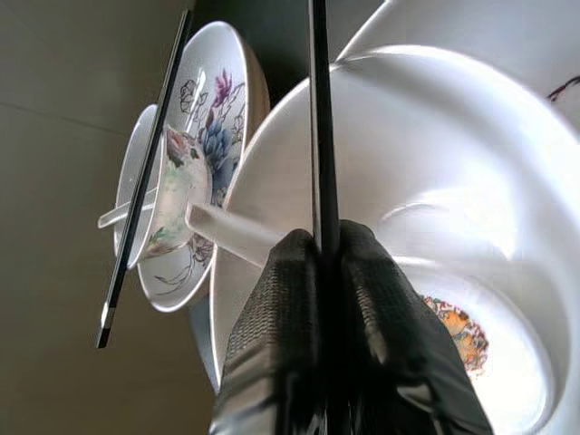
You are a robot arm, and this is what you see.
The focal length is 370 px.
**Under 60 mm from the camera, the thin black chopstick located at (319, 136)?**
No.

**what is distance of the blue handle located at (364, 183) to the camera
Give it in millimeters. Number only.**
Not in this picture.

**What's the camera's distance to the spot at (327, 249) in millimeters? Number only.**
82

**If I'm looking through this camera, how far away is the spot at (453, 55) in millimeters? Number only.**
91

